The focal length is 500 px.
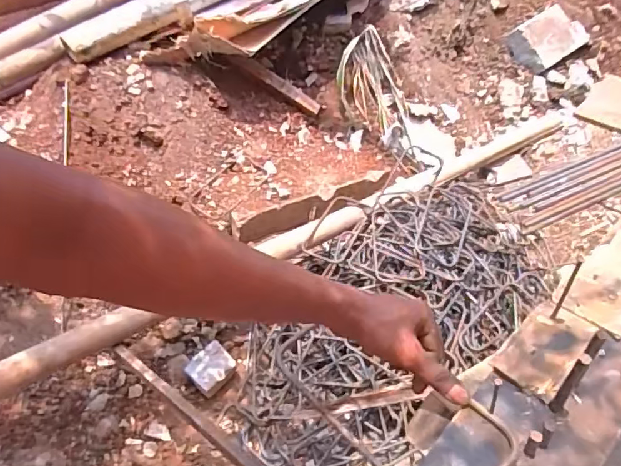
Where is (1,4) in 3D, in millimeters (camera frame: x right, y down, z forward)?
(-1357, -1005, 2198)

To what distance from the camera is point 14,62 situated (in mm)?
1527

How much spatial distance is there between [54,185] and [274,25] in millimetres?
1397

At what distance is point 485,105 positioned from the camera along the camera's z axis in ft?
7.03

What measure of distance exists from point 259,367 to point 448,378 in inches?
34.25

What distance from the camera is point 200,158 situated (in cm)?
152.0

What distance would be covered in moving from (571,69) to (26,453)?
244.6 cm

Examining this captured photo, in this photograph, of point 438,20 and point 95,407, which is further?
point 438,20

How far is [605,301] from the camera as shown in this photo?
1.837ft

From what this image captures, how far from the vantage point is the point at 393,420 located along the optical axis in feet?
3.89

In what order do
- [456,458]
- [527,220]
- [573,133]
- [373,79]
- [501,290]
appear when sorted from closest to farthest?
[456,458]
[501,290]
[527,220]
[373,79]
[573,133]

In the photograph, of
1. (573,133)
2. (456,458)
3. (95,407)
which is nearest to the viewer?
(456,458)

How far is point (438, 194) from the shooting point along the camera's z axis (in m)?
1.49

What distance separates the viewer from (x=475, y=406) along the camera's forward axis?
48.6cm

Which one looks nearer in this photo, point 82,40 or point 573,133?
point 82,40

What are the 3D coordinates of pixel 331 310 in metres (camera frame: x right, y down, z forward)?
(0.019, 0.070, 0.456)

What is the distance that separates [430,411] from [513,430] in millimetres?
85

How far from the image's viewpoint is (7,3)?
218.7 centimetres

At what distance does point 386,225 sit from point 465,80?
1.09 m

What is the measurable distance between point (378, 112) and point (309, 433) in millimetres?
1211

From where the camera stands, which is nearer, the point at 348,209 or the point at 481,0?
the point at 348,209

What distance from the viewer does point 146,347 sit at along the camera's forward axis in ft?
4.07

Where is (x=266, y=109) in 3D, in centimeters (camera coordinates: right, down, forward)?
(-15.2, -42.7, 172.2)
